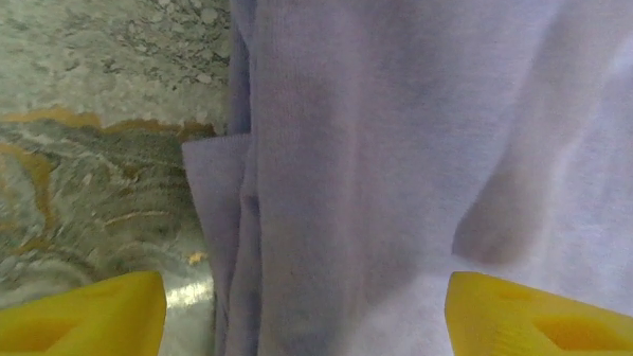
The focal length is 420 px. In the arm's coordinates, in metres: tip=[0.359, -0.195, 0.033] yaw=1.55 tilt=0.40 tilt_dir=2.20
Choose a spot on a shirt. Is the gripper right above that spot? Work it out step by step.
Shirt: pixel (399, 95)
Where the gripper would land: (305, 295)
Error right in the image: about 0.024 m
Error up in the image: about 0.044 m
Image right, in the arm's axes = (cos(yaw), sin(yaw)) = (cos(1.55), sin(1.55)) = (0.021, 1.000)
Image up, in the arm's axes = (-sin(yaw), cos(yaw)) = (-1.000, 0.021)
Move = error right * image right + error up * image up = 0.024 * (0.021, 1.000) + 0.044 * (-1.000, 0.021) = (-0.043, 0.025) m
New position = tip + move = (0.359, -0.195) + (-0.043, 0.025) = (0.316, -0.170) m
Length of the move = sqrt((-0.043)^2 + 0.025^2) = 0.050 m
Lined up (within 0.02 m)? 0.050 >= 0.02, so no
